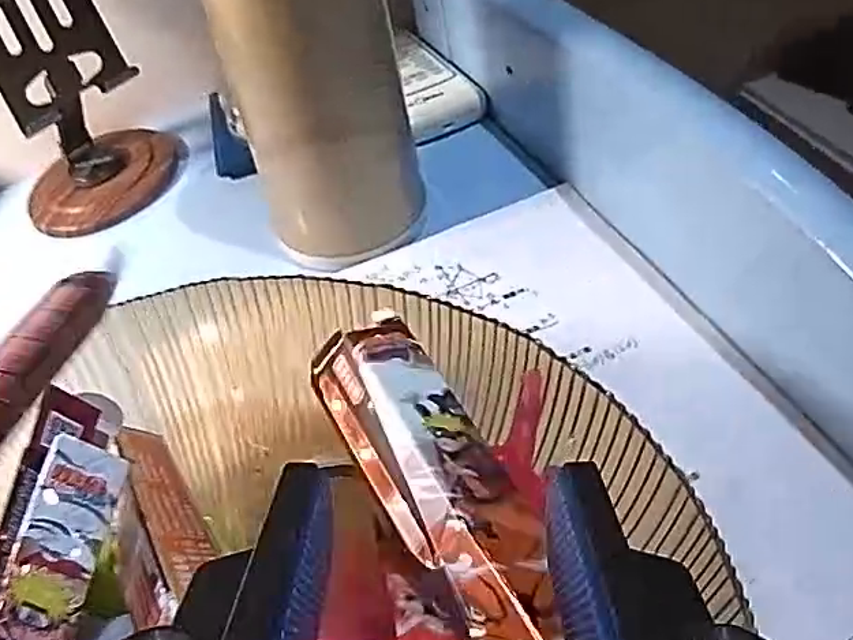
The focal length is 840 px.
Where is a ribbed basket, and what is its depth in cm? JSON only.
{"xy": [642, 441], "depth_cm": 19.7}
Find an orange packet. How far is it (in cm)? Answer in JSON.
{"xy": [423, 468], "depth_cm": 19.0}
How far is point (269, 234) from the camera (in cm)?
40.0
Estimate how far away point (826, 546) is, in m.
0.238
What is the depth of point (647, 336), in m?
0.318
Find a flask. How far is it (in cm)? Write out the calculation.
Pixel: (300, 18)
Edges: (213, 43), (388, 5)
Span in the image = √((388 − 213)² + (43 − 5)²) = 179 px
Physical span ≈ 6.9 cm
Distance from the camera = focal length × physical span / span in the image = 840 × 6.9 / 179 = 32.4 cm
